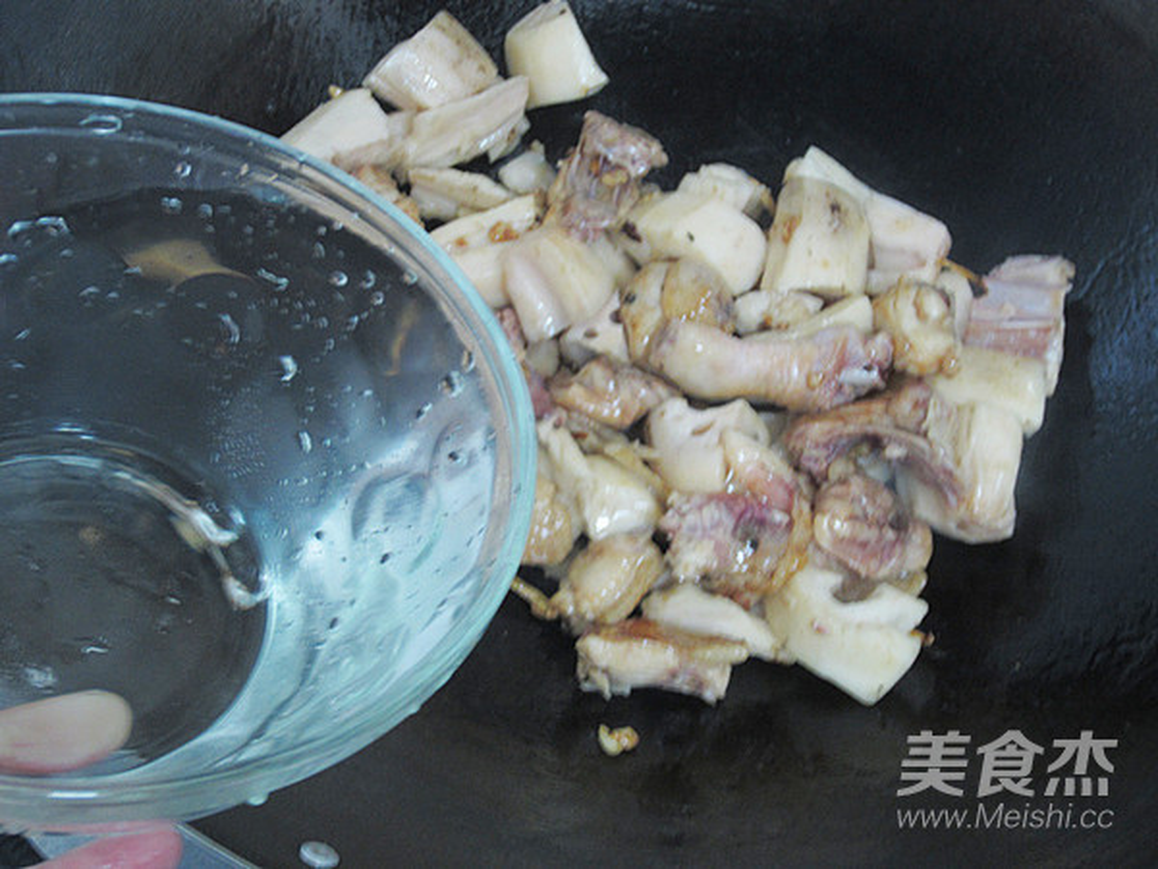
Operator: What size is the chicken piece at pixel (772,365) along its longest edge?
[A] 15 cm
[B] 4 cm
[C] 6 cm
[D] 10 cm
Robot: [C] 6 cm
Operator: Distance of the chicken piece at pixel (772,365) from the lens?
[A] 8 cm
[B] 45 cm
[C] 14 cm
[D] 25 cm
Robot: [B] 45 cm
